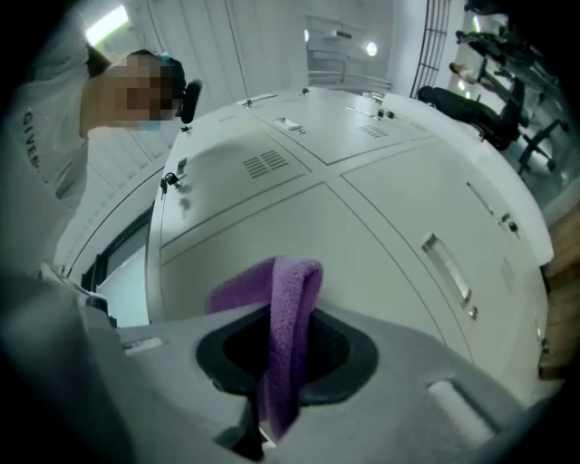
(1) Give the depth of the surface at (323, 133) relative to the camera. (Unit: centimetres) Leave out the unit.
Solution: 27.2
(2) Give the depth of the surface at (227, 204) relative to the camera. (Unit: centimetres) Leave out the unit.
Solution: 18.8
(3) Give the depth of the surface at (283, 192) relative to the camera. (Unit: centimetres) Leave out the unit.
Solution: 18.8
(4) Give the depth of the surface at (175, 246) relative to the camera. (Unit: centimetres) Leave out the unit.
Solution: 16.1
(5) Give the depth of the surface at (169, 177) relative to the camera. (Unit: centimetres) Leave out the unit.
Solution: 20.7
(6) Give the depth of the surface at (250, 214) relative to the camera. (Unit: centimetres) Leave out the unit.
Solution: 17.5
